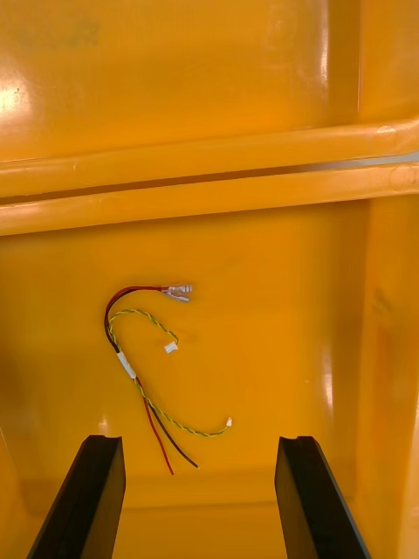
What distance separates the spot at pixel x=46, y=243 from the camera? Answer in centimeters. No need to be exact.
24 cm or so.

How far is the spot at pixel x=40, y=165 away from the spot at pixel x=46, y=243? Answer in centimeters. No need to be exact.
It comes to 9 cm.

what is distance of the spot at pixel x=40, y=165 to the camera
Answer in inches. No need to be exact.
Depth: 6 in.

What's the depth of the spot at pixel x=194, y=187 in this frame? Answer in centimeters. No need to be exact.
Estimated at 16 cm.

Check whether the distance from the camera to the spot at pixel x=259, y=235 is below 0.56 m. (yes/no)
yes

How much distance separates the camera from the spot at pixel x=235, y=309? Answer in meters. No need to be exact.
0.25 m from the camera.

